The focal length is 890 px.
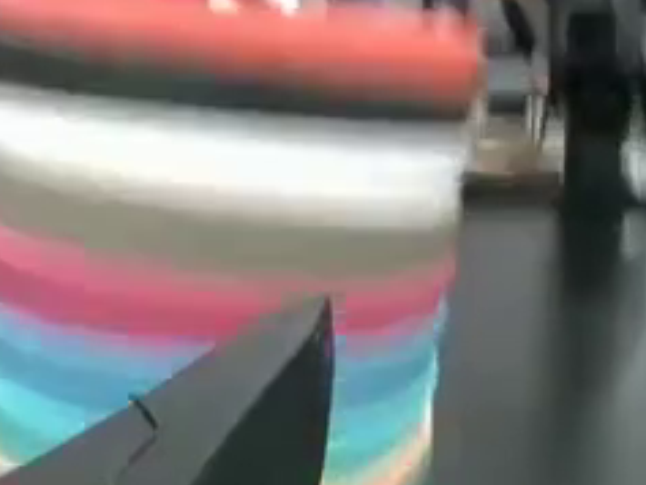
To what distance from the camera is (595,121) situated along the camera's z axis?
713 mm

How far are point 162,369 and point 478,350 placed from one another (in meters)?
0.302

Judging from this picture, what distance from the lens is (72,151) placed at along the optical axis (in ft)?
0.763

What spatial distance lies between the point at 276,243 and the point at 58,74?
69 millimetres

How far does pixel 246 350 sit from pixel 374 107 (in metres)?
0.146

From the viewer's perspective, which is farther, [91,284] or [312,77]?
[91,284]

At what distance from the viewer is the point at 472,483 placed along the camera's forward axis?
40.1 centimetres

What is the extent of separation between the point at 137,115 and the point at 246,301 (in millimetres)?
56

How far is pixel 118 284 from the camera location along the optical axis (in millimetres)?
241

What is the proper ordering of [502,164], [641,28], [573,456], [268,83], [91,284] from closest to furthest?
[268,83], [91,284], [573,456], [641,28], [502,164]

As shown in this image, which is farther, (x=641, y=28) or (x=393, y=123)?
(x=641, y=28)

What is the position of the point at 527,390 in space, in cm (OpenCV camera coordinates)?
(11.1, 8.0, 47.1)

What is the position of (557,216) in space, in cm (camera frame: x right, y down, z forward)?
(19.8, -2.2, 72.1)

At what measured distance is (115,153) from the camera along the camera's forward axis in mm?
230

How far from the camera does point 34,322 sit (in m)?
0.255

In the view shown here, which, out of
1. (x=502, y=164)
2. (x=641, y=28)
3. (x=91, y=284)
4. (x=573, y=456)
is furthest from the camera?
(x=502, y=164)

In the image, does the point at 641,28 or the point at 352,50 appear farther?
the point at 641,28

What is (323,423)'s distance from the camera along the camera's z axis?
3.97 inches

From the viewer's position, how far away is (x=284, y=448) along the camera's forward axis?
0.086 metres

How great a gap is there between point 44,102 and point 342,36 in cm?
7.7

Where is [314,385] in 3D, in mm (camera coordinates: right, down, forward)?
(0, 15, 95)

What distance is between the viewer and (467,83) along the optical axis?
23.9 cm
